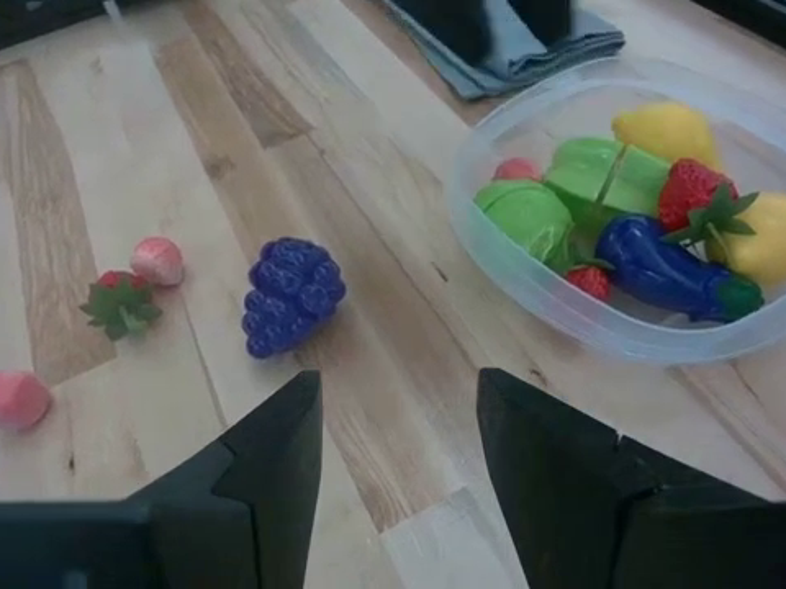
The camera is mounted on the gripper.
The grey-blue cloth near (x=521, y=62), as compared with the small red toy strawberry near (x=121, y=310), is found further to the right in the image.
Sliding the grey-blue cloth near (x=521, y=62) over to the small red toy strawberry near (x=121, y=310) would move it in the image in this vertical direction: down.
